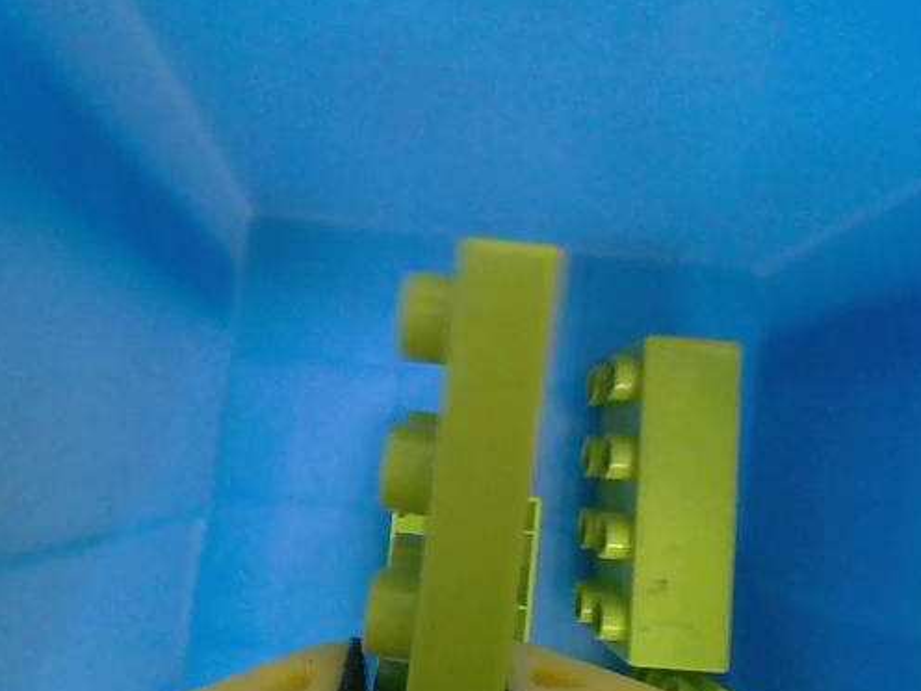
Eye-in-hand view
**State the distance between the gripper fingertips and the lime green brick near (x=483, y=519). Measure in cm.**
3.5 centimeters.

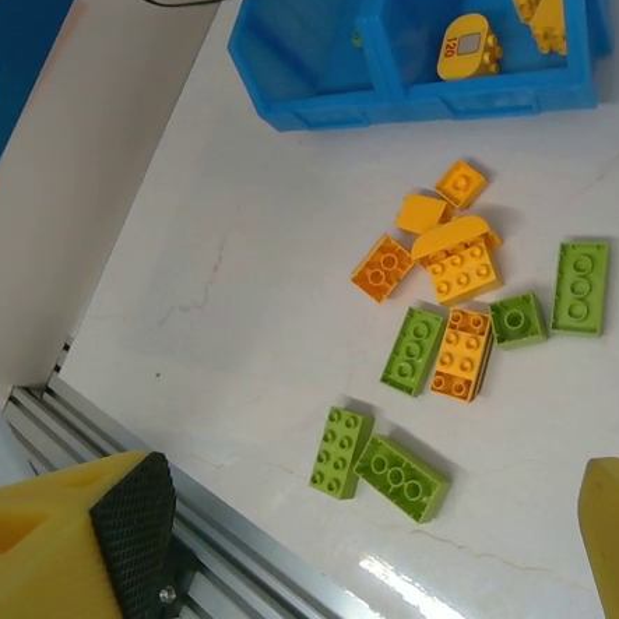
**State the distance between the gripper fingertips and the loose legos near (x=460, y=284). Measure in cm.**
31.9 centimeters.

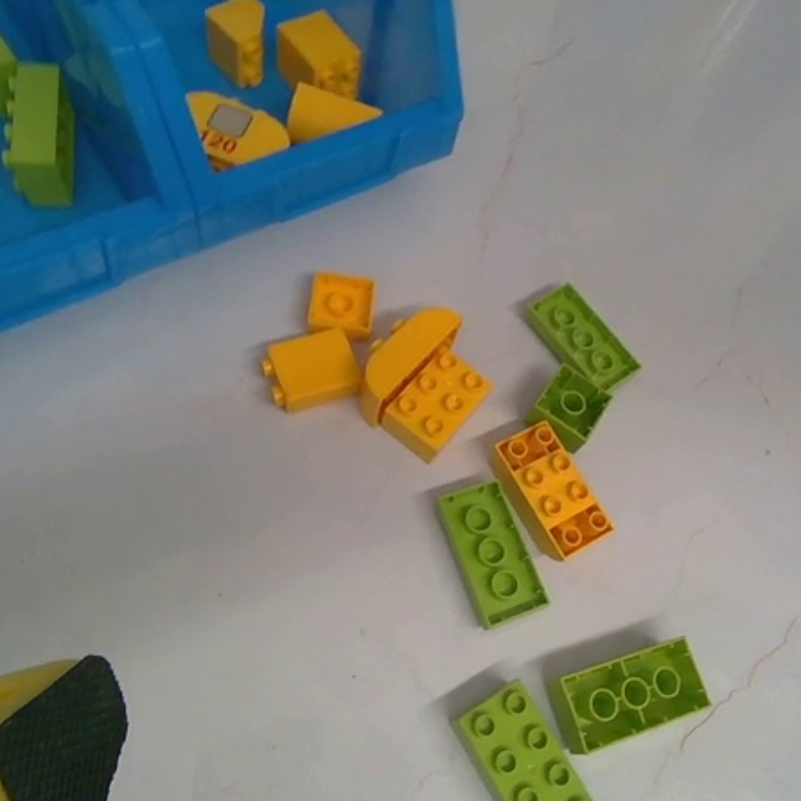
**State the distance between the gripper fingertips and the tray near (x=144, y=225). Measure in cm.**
28.1 centimeters.

